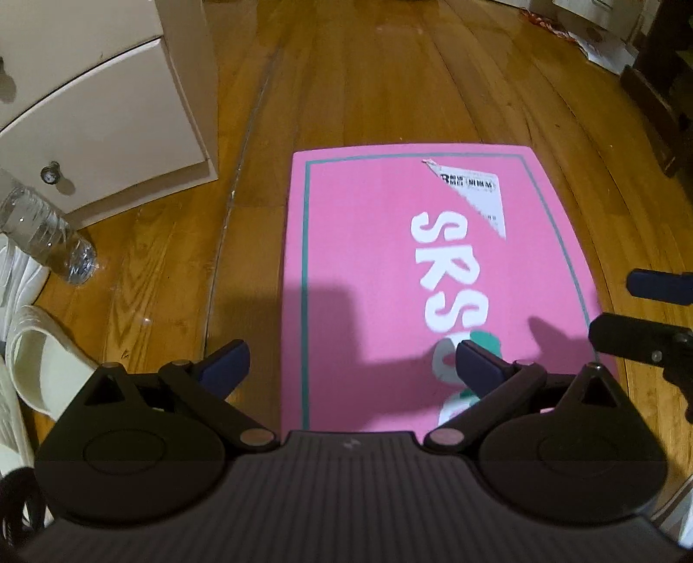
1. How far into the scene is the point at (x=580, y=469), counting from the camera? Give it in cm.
It's about 3.9 cm away.
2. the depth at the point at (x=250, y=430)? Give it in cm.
About 6.1 cm from the camera.
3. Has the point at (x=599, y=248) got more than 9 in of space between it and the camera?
yes
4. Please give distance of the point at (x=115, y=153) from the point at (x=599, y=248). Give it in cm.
Straight line: 58.9 cm.
